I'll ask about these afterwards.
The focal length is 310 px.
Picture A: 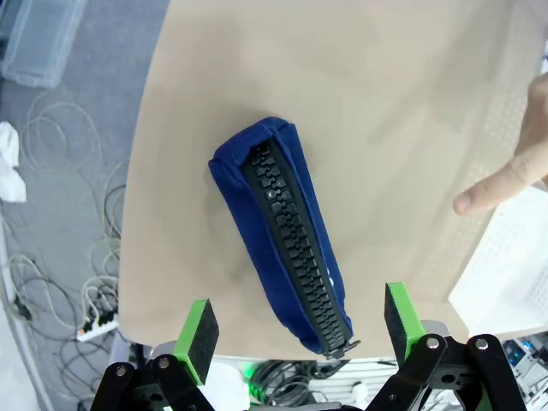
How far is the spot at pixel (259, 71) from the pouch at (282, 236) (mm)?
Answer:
134 millimetres
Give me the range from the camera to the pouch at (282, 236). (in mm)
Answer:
186 millimetres
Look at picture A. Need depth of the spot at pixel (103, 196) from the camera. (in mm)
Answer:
1090 millimetres
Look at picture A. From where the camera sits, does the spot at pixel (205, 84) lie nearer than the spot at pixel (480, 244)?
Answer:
yep
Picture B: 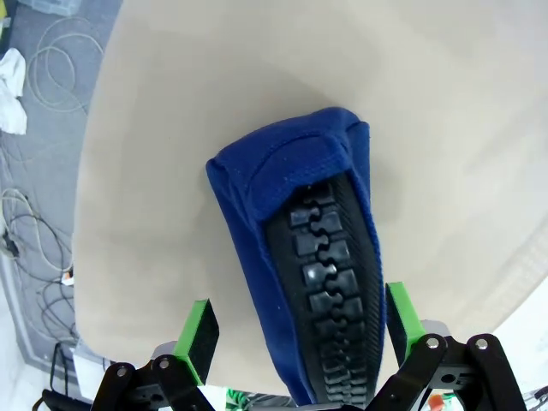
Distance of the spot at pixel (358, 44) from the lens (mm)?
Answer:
122 millimetres
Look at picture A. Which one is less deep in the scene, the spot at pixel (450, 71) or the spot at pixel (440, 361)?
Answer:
the spot at pixel (440, 361)
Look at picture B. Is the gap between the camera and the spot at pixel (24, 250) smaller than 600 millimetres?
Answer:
nope
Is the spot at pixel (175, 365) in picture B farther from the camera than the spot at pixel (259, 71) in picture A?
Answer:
nope
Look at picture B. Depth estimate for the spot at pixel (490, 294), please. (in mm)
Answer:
240 millimetres
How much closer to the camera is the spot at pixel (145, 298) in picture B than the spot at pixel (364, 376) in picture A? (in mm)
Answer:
472 millimetres
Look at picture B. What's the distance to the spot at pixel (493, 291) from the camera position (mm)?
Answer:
238 millimetres
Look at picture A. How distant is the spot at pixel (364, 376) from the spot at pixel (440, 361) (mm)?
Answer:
705 millimetres
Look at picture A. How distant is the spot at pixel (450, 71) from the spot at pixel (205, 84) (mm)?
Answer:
237 millimetres
